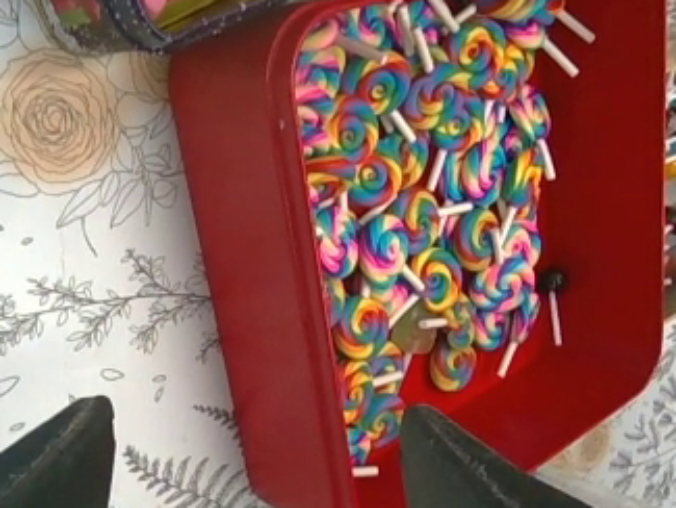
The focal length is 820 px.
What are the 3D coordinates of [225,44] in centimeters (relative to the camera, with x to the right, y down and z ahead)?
(-3.2, -5.8, 23.0)

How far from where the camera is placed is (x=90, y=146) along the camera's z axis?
24.0 cm

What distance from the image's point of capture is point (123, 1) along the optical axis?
189 mm

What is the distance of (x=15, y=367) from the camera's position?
23.3cm

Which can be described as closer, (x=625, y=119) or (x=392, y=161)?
(x=392, y=161)

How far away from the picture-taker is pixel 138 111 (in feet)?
0.818

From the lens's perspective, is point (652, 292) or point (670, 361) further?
point (670, 361)

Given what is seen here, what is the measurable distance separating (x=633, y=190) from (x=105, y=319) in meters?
0.225

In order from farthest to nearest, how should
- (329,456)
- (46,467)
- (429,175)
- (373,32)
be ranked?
(429,175)
(373,32)
(329,456)
(46,467)

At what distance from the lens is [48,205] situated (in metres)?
0.234

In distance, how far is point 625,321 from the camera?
1.221 ft

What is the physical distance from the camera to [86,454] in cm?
12.5

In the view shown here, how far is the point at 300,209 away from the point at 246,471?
0.120 meters

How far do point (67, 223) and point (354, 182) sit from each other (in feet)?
0.346

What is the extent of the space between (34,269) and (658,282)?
0.256 metres

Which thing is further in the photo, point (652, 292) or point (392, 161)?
point (652, 292)

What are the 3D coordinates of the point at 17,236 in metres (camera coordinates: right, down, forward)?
(-0.092, -0.005, 0.229)

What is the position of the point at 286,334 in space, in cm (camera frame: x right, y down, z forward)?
(-1.6, 2.4, 24.6)

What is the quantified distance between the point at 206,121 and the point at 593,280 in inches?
8.36

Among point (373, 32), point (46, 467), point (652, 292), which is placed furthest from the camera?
point (652, 292)

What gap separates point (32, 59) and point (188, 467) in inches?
5.68

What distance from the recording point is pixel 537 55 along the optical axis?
36.5cm

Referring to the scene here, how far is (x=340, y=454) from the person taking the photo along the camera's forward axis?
9.81 inches
